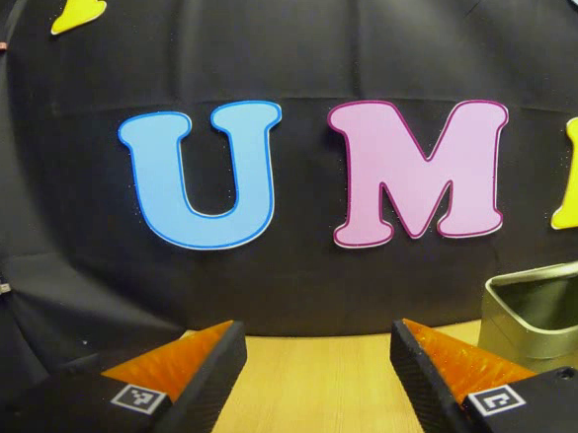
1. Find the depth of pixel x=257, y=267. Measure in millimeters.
Approximately 620 mm
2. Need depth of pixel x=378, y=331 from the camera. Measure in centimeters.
Approximately 68.5 cm
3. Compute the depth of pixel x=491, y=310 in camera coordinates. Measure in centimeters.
Approximately 35.9 cm
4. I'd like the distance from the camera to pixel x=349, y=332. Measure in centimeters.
Approximately 69.3 cm
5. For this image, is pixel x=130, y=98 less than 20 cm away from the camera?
No
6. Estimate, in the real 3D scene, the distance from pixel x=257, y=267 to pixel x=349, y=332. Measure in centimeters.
Approximately 29.0 cm
